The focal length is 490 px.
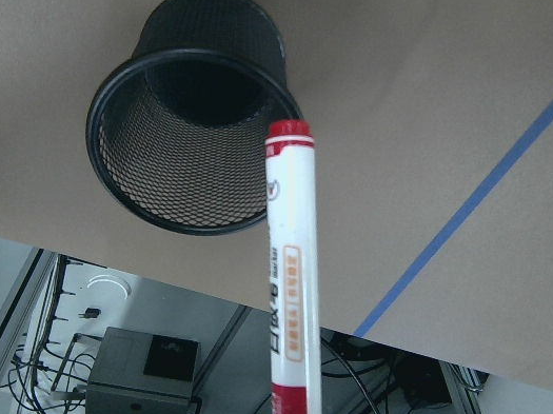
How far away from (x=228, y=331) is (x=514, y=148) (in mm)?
1354

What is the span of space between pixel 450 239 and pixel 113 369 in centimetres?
129.9

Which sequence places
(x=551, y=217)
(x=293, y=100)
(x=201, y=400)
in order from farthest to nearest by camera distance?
(x=201, y=400)
(x=551, y=217)
(x=293, y=100)

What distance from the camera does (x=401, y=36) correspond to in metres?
0.276

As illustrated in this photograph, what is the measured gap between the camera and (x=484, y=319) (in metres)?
0.426

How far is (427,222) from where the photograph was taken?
359 millimetres

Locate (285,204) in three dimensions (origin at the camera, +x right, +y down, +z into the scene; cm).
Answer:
(0.3, -0.1, 13.5)

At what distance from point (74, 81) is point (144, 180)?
9.7cm

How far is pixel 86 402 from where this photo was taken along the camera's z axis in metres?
1.383

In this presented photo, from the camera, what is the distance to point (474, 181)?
0.338m

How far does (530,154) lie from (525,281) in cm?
12.4

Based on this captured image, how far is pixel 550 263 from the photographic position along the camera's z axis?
38.8cm

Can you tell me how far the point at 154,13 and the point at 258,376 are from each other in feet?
5.362

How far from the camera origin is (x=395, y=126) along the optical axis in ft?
1.019

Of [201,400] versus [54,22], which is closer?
[54,22]

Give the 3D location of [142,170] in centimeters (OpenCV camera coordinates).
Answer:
(-6.4, -1.8, 23.4)

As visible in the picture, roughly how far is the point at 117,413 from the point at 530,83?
144.9cm

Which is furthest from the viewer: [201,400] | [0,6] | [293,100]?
[201,400]

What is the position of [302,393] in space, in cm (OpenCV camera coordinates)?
(0.7, 5.1, 13.5)

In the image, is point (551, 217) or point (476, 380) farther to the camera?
point (476, 380)

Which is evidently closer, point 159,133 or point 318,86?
point 159,133

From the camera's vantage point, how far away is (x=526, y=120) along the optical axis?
311 millimetres

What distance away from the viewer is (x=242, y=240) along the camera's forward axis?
1.181 ft
